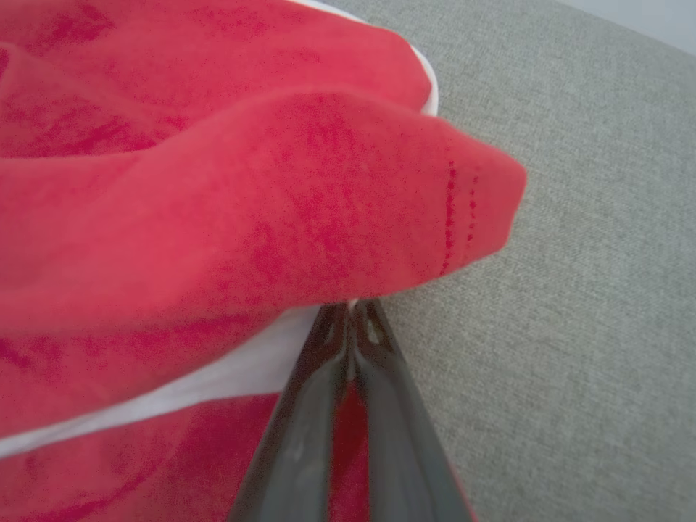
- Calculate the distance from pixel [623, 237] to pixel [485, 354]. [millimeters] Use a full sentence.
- The direct distance between pixel [623, 237] and pixel [485, 354] works out to 65 millimetres.
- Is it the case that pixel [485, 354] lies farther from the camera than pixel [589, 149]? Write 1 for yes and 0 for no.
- 0
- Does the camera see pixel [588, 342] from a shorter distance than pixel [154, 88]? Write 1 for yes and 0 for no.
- 1
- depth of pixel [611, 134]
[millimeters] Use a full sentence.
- From where the picture was taken, pixel [611, 134] is about 132 millimetres away.
